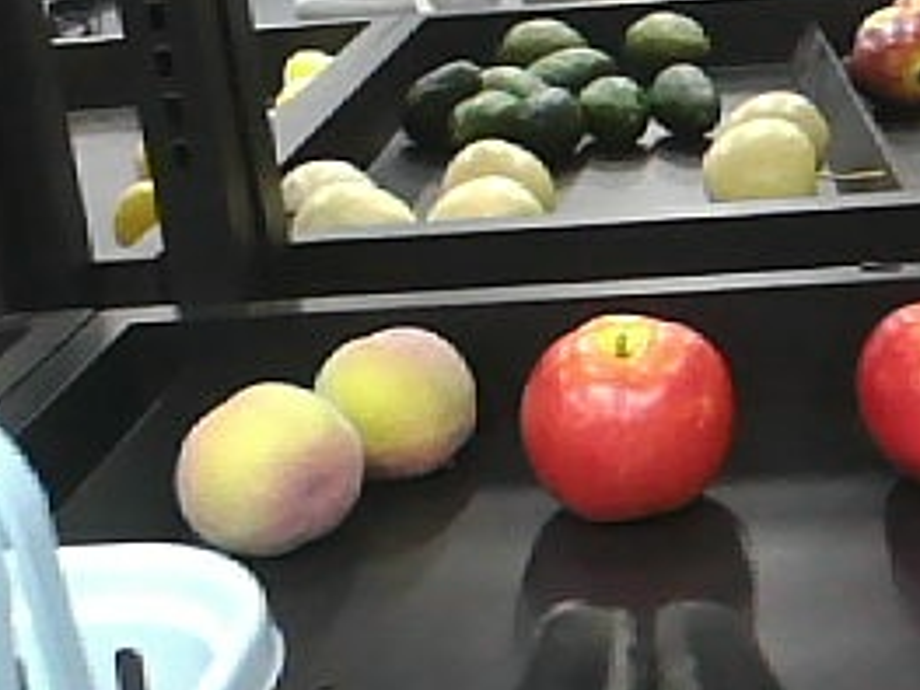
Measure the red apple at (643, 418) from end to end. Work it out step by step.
Physical span ≈ 9.5 cm
Opposite edges: (522, 418), (732, 418)
Span in the image = 732 - 522 = 210 px
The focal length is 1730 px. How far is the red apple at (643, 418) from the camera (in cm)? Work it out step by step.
Distance from the camera = focal length * physical span / span in the image = 1730 * 9.5 / 210 = 78.3 cm
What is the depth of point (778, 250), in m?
0.988
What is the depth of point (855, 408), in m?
0.896
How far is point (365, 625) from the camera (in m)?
0.733
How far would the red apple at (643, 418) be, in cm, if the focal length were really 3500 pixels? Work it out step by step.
Distance from the camera = focal length * physical span / span in the image = 3500 * 9.5 / 210 = 158.3 cm
